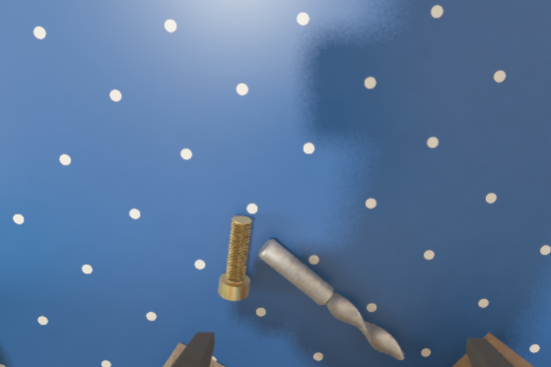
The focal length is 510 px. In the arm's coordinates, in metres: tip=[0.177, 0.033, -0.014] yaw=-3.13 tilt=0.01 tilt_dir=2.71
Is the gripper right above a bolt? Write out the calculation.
Bolt: pixel (237, 262)
Spot straight below the gripper: (328, 238)
Offset right in the image ~ -0.036 m
Offset up in the image ~ -0.007 m
Image right, in the arm's axes = (cos(yaw), sin(yaw)) = (cos(-3.13), sin(-3.13)) = (-1.000, -0.012)
Image up, in the arm's axes = (-sin(yaw), cos(yaw)) = (0.012, -1.000)
Move = offset right * image right + offset up * image up = -0.036 * (-1.000, -0.012) + (-0.007) * (0.012, -1.000) = (0.036, 0.007) m
New position = tip + move = (0.177, 0.033) + (0.036, 0.007) = (0.213, 0.040) m
Length of the move = sqrt(0.036**2 + 0.007**2) = 0.037 m
Lined up (within 0.02 m)? 0.037 >= 0.02, so no
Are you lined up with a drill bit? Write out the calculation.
Drill bit: pixel (327, 296)
Spot straight below the gripper: (328, 238)
Offset right in the image ~ 0.001 m
Offset up in the image ~ -0.022 m
Image right, in the arm's axes = (cos(yaw), sin(yaw)) = (cos(-3.13), sin(-3.13)) = (-1.000, -0.012)
Image up, in the arm's axes = (-sin(yaw), cos(yaw)) = (0.012, -1.000)
Move = offset right * image right + offset up * image up = 0.001 * (-1.000, -0.012) + (-0.022) * (0.012, -1.000) = (-0.001, 0.022) m
New position = tip + move = (0.177, 0.033) + (-0.001, 0.022) = (0.176, 0.055) m
Length of the move = sqrt((-0.001)**2 + 0.022**2) = 0.022 m
Lined up (within 0.02 m)? 0.022 >= 0.02, so no
